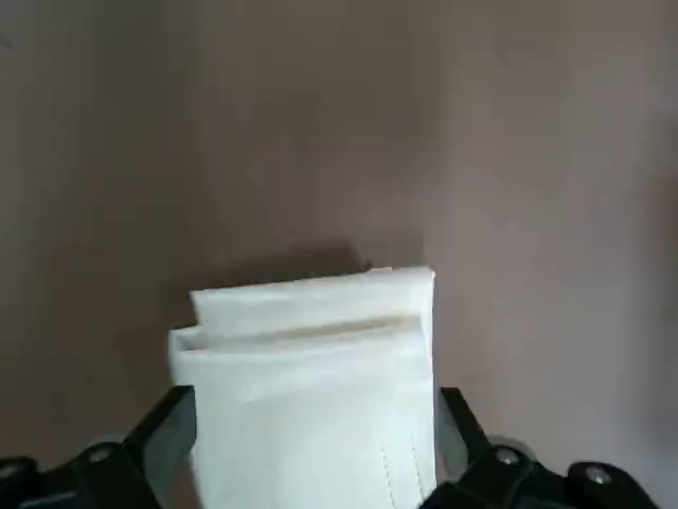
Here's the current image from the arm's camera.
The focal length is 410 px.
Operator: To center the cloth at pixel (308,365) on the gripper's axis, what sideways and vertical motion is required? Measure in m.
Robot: 0.016 to the left and 0.036 down
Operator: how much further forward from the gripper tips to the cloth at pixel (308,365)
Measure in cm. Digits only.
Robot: 12.1
